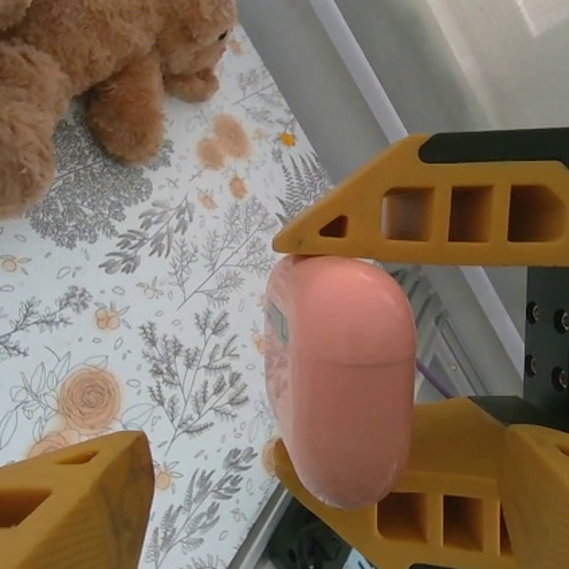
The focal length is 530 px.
The along-axis distance from the fingertips to the floral cloth @ 94,326 works out to 215 mm.
From the current fingertip position, the pink case @ 341,392 is reached by moving 2 mm right, 17 mm up and 4 mm back.
Lining my fingers up with the floral cloth @ 94,326 takes a sideways move of 146 mm left.
